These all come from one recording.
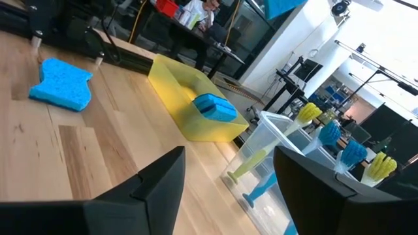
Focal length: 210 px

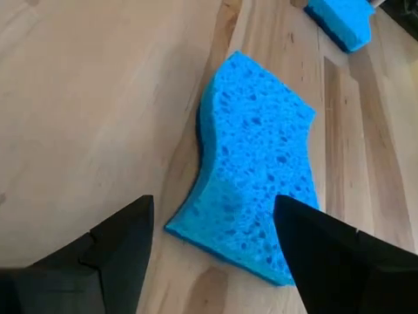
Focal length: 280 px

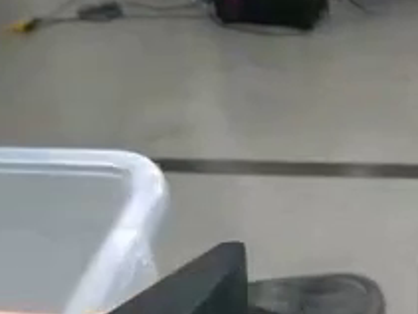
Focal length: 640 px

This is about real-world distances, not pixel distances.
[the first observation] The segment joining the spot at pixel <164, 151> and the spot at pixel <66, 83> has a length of 18.5 cm.
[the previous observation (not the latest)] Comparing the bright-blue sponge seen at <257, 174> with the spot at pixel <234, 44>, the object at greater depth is the spot at pixel <234, 44>.
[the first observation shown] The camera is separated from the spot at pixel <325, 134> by 43.4 cm.
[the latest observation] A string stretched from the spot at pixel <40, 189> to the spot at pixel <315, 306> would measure 20.1 cm.
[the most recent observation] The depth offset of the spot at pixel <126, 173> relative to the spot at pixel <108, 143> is -191.0 cm.
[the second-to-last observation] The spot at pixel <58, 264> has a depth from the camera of 5.7 cm.
